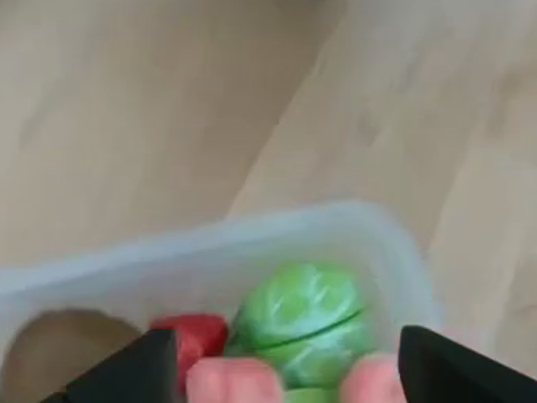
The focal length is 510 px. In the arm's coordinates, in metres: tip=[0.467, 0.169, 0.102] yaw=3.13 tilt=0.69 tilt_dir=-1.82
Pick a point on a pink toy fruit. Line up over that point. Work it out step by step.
Pink toy fruit: pixel (233, 384)
Going straight down, the gripper lands at: (245, 378)
Offset right in the image ≈ -0.004 m
Offset up in the image ≈ -0.002 m
Image right, in the arm's axes = (cos(yaw), sin(yaw)) = (cos(3.13), sin(3.13)) = (-1.000, 0.012)
Image up, in the arm's axes = (-sin(yaw), cos(yaw)) = (-0.012, -1.000)
Move = offset right × image right + offset up × image up = -0.004 × (-1.000, 0.012) + (-0.002) × (-0.012, -1.000) = (0.004, 0.002) m
Goal = tip + move = (0.467, 0.169) + (0.004, 0.002) = (0.471, 0.171) m
Length of the move = √(0.004² + 0.002²) = 0.004 m
Already lined up (within 0.02 m)? 0.004 < 0.02, so yes
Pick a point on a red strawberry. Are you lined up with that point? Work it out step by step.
Red strawberry: pixel (202, 329)
Going straight down, the gripper lands at: (245, 378)
Offset right in the image ≈ -0.013 m
Offset up in the image ≈ 0.017 m
Image right, in the arm's axes = (cos(yaw), sin(yaw)) = (cos(3.13), sin(3.13)) = (-1.000, 0.012)
Image up, in the arm's axes = (-sin(yaw), cos(yaw)) = (-0.012, -1.000)
Move = offset right × image right + offset up × image up = -0.013 × (-1.000, 0.012) + 0.017 × (-0.012, -1.000) = (0.013, -0.017) m
Goal = tip + move = (0.467, 0.169) + (0.013, -0.017) = (0.480, 0.152) m
Length of the move = √(0.013² + (-0.017)²) = 0.021 m
Lined up (within 0.02 m)? 0.021 ≥ 0.02, so no
